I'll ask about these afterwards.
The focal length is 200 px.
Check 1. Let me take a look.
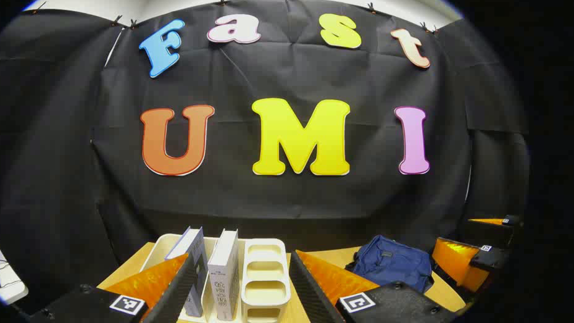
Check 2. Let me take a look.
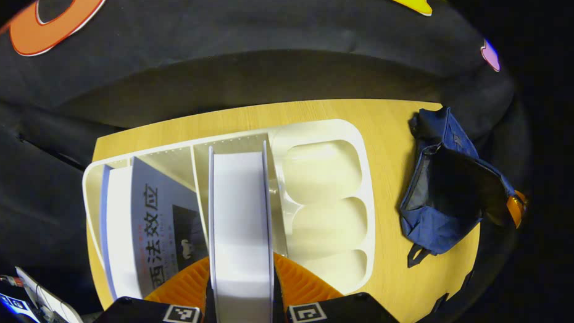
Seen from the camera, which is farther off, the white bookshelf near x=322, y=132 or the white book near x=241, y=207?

The white bookshelf.

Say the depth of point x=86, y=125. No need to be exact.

0.28m.

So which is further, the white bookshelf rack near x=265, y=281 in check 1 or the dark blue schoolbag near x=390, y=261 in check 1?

The dark blue schoolbag.

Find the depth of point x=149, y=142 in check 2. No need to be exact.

0.35m.

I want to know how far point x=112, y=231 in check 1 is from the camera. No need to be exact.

0.55m.

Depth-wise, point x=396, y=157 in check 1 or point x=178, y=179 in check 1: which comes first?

Point x=178, y=179 in check 1.

